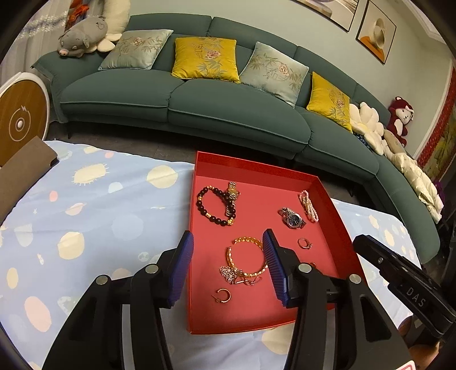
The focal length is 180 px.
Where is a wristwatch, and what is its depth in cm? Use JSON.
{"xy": [290, 217], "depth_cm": 27.3}
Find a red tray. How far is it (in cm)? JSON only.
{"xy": [268, 188], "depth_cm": 32.7}
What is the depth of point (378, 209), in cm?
93.3
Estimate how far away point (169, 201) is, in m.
0.24
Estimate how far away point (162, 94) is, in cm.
66.0
